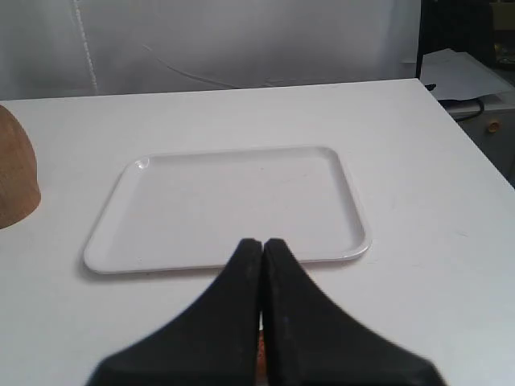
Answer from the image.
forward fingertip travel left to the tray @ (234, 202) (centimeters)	29.7
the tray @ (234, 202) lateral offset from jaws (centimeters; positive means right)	-2.2
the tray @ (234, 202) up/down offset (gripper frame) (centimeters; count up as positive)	-10.4
